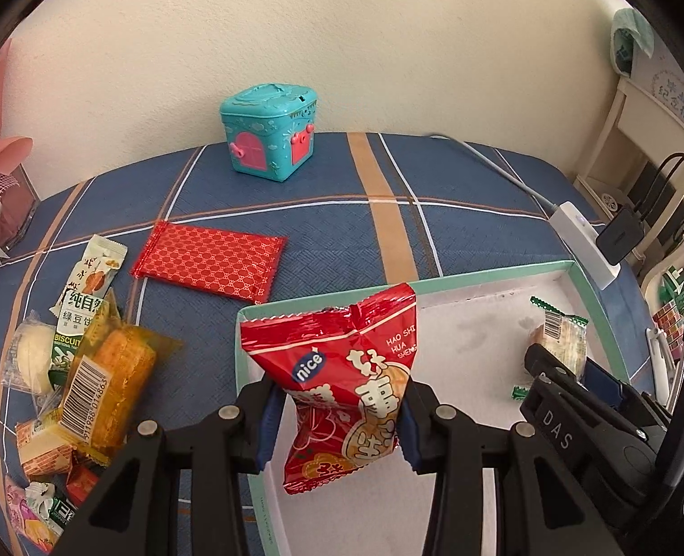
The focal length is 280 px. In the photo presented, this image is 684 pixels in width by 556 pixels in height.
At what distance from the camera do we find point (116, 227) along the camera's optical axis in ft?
0.71

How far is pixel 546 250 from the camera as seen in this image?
24.0 cm

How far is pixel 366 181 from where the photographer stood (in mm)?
263

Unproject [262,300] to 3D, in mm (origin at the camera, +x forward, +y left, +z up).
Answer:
(176, 52, -15)

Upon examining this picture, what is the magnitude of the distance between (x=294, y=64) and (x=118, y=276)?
0.30 metres

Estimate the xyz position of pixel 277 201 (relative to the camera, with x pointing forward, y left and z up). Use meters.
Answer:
(0.240, 0.058, 0.069)

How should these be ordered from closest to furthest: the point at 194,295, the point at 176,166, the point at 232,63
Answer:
1. the point at 194,295
2. the point at 232,63
3. the point at 176,166

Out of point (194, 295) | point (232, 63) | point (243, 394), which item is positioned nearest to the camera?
point (243, 394)

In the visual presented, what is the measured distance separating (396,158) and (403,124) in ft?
0.28

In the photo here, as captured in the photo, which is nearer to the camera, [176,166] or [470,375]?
[470,375]

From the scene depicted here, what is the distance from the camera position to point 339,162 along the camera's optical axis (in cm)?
28.6

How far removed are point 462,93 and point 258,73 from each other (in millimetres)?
273

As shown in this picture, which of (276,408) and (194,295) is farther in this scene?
(194,295)

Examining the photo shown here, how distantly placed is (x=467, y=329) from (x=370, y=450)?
0.12 m

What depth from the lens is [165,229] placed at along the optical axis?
0.20m

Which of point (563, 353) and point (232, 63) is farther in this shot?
point (232, 63)

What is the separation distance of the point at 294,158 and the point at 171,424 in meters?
0.25

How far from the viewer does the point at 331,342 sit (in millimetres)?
88

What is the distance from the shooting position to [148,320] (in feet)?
0.54

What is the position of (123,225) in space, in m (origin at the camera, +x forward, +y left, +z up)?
(0.217, 0.224, 0.057)

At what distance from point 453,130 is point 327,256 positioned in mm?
307

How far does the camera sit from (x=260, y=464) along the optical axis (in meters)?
0.06

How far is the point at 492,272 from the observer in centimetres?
17.6
